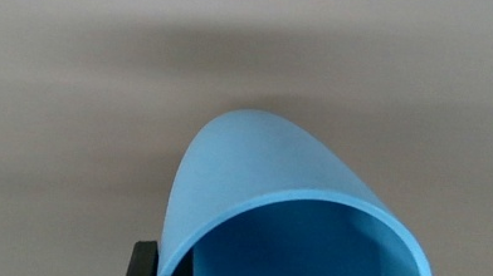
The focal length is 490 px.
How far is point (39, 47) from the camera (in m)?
0.32
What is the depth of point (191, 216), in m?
0.13
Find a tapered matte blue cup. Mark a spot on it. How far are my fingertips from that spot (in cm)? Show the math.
Where the fingertips would meet: pixel (161, 270), depth ≈ 16.4 cm
Tapered matte blue cup: pixel (284, 231), depth ≈ 21.9 cm
Forward = object depth − fingertip depth = 21.9 − 16.4 = 5.5 cm
Right of the fingertips ≈ 5.2 cm
Down from the fingertips ≈ 0.3 cm
Total distance = √(forward² + right² + down²) = √(5.5² + 5.2² + 0.3²) = 7.6 cm
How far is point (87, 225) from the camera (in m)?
0.35
